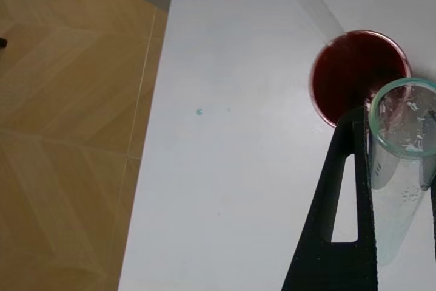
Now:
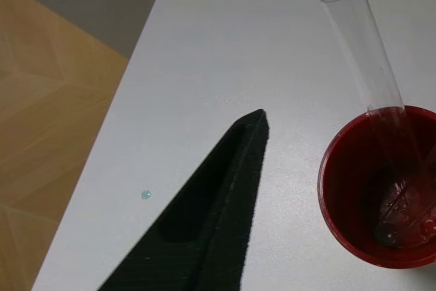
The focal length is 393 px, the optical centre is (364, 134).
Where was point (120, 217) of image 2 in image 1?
[185, 129]
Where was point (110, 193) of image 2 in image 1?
[175, 113]
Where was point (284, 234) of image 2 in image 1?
[298, 129]
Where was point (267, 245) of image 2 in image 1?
[287, 137]
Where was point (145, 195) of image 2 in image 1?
[198, 112]
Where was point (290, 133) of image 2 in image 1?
[295, 57]
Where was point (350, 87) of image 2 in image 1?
[335, 17]
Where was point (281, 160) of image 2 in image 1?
[290, 78]
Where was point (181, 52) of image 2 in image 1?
[206, 3]
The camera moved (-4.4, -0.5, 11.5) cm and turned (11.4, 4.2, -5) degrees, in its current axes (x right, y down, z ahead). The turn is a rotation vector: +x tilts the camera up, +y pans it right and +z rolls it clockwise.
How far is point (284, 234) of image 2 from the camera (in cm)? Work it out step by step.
Match in image 1: (298, 129)
Lens distortion: small
Without the rotation = (298, 129) rotated by (-11.4, -4.2, 5) degrees = (264, 201)
Shift in y = 201 − 234 = -33 px
Pixels from centre = 201 − 134 = 67 px
Depth = (focal length × move down − pixels from centre × move ahead) / shift = (393 × (-0.5) − 67 × 11.5) / (-33) = (-196.5 − 770.5) / (-33) = -967 / (-33) = 29.3 cm
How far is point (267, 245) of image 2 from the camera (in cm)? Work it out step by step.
Match in image 1: (287, 137)
Lens distortion: small
Without the rotation = (287, 137) rotated by (-11.4, -4.2, 5) degrees = (251, 209)
Shift in y = 209 − 245 = -36 px
Pixels from centre = 209 − 134 = 75 px
Depth = (focal length × move down − pixels from centre × move ahead) / shift = (393 × (-0.5) − 75 × 11.5) / (-36) = (-196.5 − 862.5) / (-36) = -1059 / (-36) = 29.4 cm
